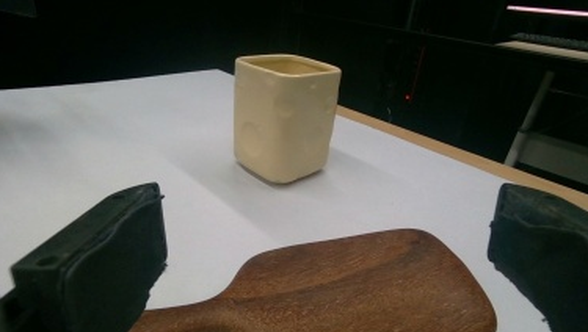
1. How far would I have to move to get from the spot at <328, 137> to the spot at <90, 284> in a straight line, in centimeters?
29.7 cm
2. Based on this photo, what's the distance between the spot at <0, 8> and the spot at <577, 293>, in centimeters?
47.6 cm
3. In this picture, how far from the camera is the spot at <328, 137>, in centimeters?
34.5 cm
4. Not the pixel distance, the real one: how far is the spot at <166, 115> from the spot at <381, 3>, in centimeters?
132.8 cm
